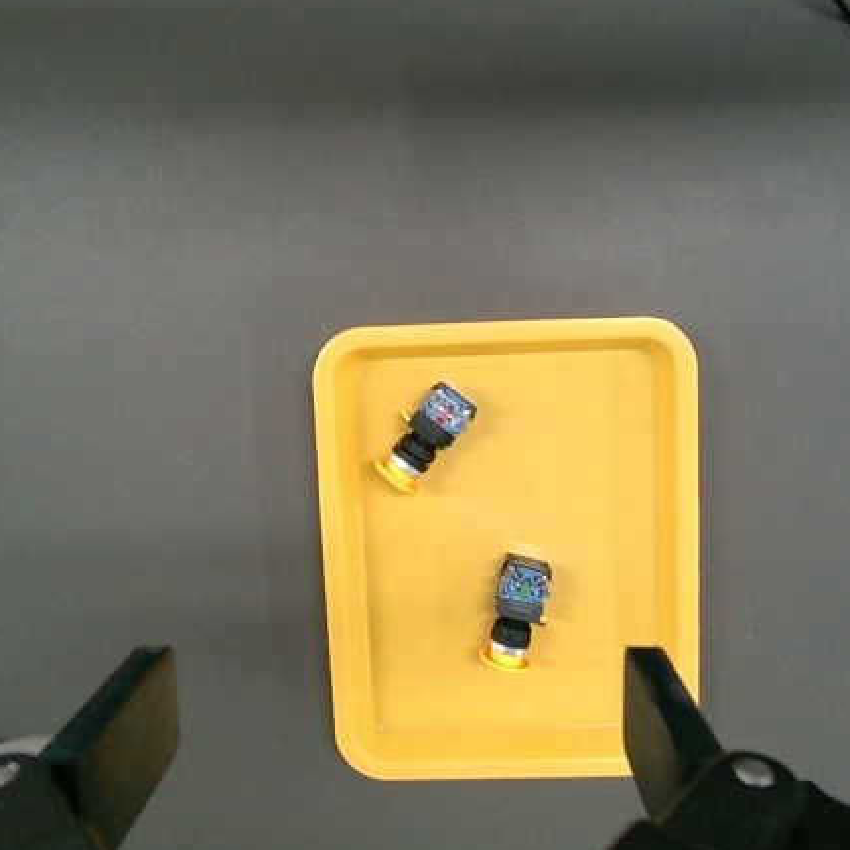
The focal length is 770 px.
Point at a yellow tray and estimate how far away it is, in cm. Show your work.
Pixel: (572, 462)
Edges: (503, 324), (520, 775)
Size in pixels = √((520 − 503)² + (775 − 324)²) = 451 px
Actual size ≈ 32.8 cm
Distance = focal length × actual size / size in pixels = 770 × 32.8 / 451 = 56.0 cm
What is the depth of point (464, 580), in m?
0.570
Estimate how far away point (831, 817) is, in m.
0.102
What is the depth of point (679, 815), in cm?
9.5
